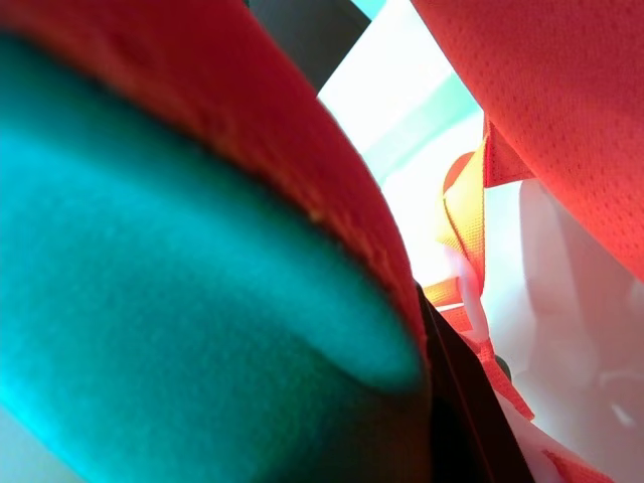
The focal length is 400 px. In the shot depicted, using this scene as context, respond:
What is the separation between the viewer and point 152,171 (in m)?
0.051

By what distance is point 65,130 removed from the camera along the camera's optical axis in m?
0.047

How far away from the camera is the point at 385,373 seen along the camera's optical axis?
6.2cm

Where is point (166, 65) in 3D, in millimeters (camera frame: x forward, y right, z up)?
(51, -20, 23)

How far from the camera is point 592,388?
0.546ft

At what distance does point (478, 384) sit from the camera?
0.069 m

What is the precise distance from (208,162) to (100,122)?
14 millimetres

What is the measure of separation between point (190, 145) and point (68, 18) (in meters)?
0.020

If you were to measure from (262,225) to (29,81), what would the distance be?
3.1 centimetres

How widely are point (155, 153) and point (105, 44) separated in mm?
14

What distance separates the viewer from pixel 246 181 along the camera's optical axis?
0.054m

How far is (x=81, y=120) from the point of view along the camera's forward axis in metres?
0.047

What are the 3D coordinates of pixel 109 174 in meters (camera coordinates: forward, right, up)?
(0.050, -0.026, 0.009)

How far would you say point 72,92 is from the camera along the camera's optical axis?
0.046 m

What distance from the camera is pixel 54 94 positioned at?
0.148 feet

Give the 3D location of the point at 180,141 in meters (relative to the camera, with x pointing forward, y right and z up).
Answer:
(0.051, -0.018, 0.013)
